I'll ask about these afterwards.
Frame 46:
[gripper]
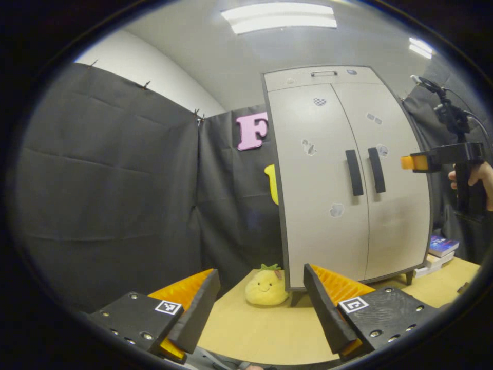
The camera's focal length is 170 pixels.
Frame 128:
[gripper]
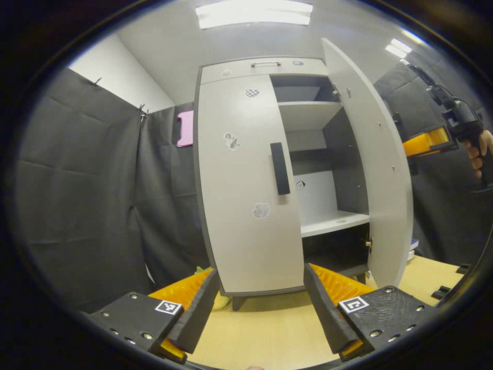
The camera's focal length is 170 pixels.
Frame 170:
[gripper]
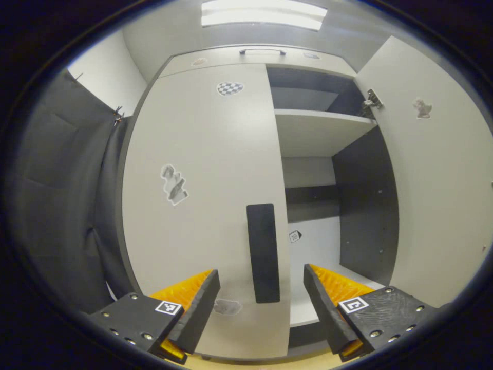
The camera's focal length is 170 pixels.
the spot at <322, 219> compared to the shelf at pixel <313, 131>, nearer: shelf at pixel <313, 131>
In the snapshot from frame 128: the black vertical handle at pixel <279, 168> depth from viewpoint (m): 0.406
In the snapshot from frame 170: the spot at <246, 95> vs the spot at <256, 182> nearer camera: spot at <256, 182>
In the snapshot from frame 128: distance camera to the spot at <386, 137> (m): 0.283
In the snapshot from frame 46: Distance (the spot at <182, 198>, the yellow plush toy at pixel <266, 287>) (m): 0.788
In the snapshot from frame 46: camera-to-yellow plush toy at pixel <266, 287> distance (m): 0.501
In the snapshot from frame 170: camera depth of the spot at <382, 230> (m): 0.278
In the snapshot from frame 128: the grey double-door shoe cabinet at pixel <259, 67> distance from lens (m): 0.492
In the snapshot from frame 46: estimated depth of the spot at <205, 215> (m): 1.127
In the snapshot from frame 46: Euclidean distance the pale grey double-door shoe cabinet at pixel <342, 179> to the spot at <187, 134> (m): 1.147
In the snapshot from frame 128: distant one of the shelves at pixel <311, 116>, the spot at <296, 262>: shelves at pixel <311, 116>
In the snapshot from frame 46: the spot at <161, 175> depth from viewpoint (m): 0.903
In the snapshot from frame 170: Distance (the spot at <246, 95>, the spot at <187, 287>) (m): 0.314
